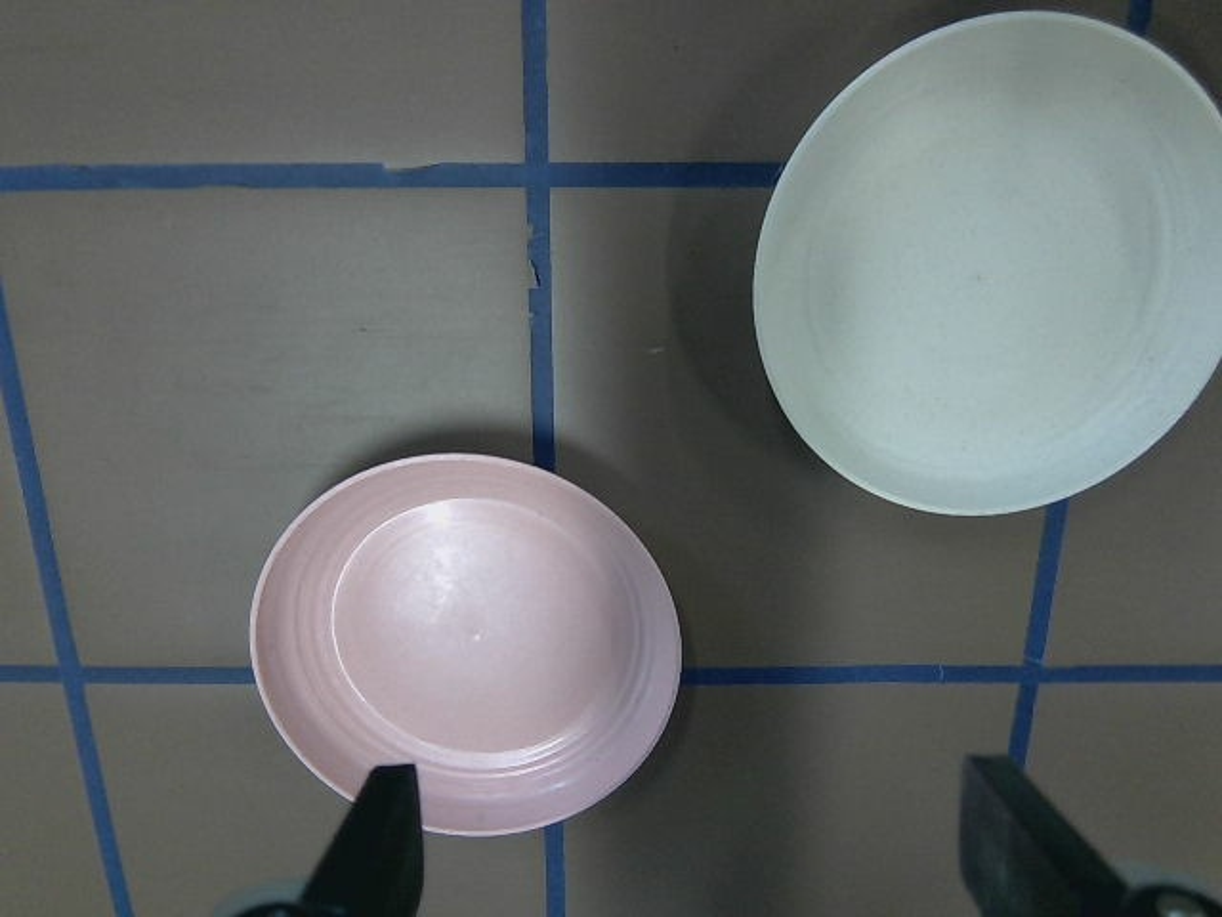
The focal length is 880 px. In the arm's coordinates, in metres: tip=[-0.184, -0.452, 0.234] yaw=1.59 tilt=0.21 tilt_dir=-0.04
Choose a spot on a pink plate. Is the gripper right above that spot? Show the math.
Pink plate: pixel (461, 619)
Spot straight below the gripper: (649, 411)
Gap right in the image ≈ -0.094 m
Gap up in the image ≈ -0.108 m
Image right, in the arm's axes = (cos(yaw), sin(yaw)) = (cos(1.59), sin(1.59)) = (-0.019, 1.000)
Image up, in the arm's axes = (-sin(yaw), cos(yaw)) = (-1.000, -0.019)
Move = gap right × image right + gap up × image up = -0.094 × (-0.019, 1.000) + (-0.108) × (-1.000, -0.019) = (0.110, -0.092) m
New position = tip + move = (-0.184, -0.452) + (0.110, -0.092) = (-0.074, -0.544) m
Distance to move = √(0.110² + (-0.092)²) = 0.143 m
Lined up (within 0.02 m)? 0.143 ≥ 0.02, so no
